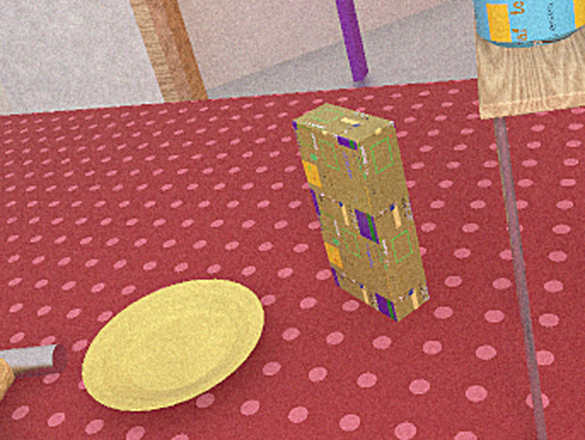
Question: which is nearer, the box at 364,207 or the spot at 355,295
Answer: the box at 364,207

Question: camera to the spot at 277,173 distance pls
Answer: 927 mm

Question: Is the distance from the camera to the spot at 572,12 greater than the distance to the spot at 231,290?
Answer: no

